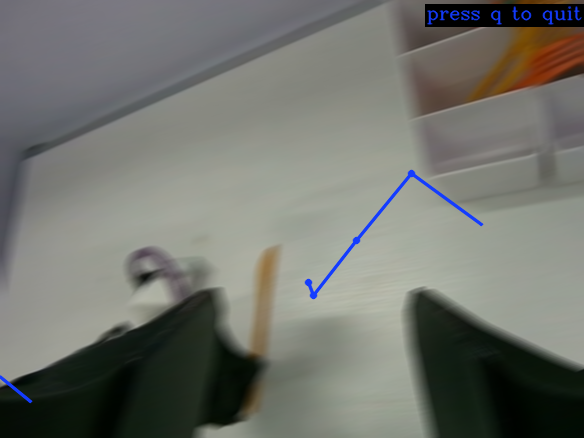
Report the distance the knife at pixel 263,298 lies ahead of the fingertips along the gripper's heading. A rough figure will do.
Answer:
around 198 millimeters
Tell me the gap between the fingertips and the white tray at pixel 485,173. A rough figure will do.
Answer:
around 275 millimeters
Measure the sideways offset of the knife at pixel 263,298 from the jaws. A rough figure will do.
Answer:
left 57 millimeters
